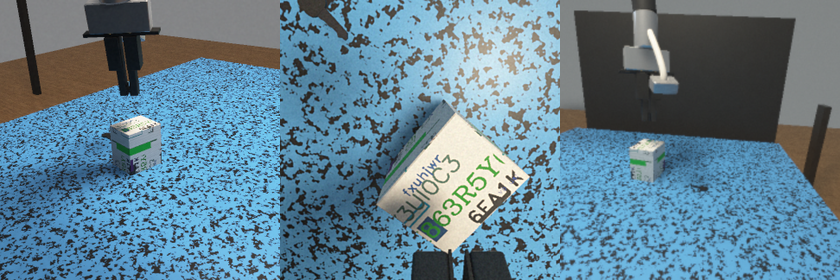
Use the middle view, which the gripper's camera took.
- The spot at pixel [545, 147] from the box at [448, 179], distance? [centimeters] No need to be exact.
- Approx. 13 cm
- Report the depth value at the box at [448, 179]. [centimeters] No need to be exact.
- Approx. 15 cm
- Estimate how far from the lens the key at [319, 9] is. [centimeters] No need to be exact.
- Approx. 20 cm
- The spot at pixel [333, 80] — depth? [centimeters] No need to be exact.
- Approx. 22 cm
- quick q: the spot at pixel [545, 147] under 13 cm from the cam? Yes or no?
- No
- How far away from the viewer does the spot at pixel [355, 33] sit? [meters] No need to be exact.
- Approx. 0.21 m
